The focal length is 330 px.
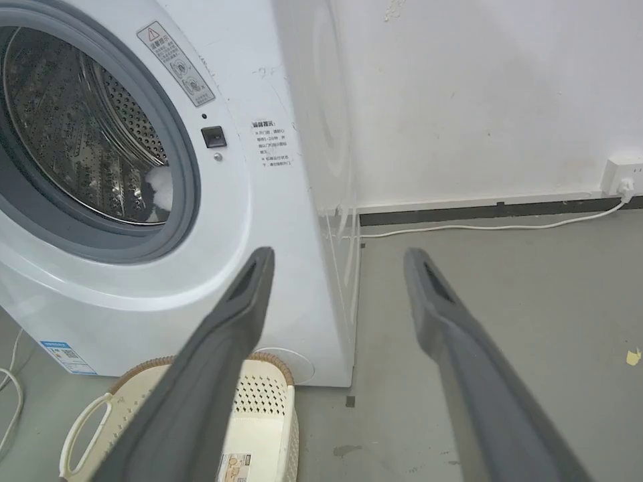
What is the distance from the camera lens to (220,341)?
73 millimetres

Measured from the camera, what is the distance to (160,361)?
525mm

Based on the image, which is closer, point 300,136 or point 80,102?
point 300,136

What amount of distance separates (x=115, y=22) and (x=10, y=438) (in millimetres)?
803

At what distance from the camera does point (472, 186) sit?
2.839 feet

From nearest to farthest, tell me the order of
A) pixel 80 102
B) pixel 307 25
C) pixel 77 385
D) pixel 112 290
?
pixel 307 25, pixel 112 290, pixel 80 102, pixel 77 385

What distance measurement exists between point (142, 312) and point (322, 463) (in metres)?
0.367

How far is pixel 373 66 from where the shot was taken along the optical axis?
73.2cm

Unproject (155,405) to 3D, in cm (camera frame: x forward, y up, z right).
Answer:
(6.0, -3.0, -3.1)

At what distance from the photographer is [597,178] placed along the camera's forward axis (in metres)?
0.812

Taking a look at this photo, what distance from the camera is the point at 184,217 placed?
41.4 cm

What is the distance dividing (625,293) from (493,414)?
84.8cm

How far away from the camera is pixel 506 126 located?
30.28 inches

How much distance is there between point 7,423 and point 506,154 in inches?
49.99

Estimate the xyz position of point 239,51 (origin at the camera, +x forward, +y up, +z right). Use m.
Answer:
(0.276, 0.162, -0.070)

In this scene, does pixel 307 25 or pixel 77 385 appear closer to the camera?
pixel 307 25

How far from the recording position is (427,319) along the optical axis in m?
0.087

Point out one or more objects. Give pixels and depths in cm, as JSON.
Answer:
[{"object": "plush laundry", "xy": [161, 189], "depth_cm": 61.2}]
